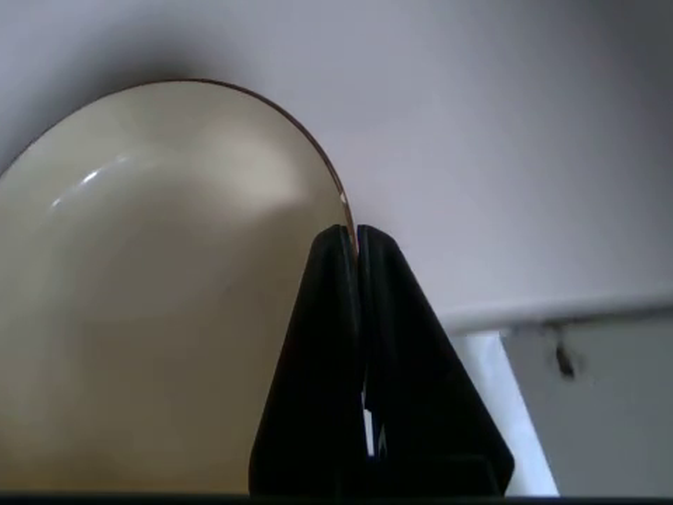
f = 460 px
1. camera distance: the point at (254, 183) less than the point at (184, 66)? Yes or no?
Yes.
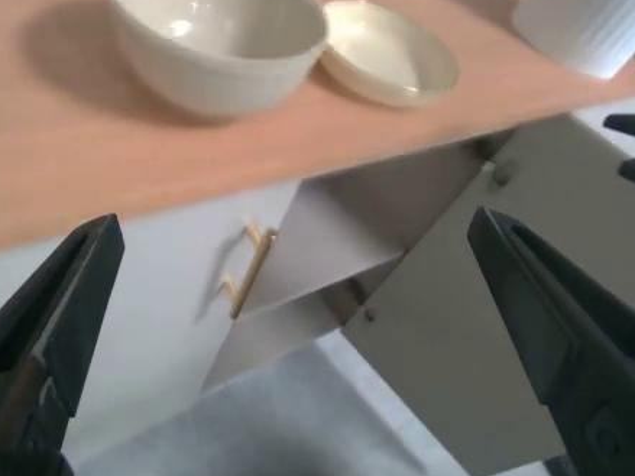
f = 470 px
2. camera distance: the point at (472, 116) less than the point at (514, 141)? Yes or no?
Yes.
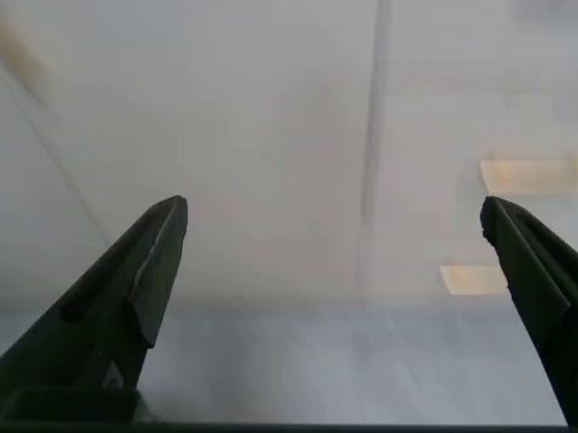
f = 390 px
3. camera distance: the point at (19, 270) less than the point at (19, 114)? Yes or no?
No.
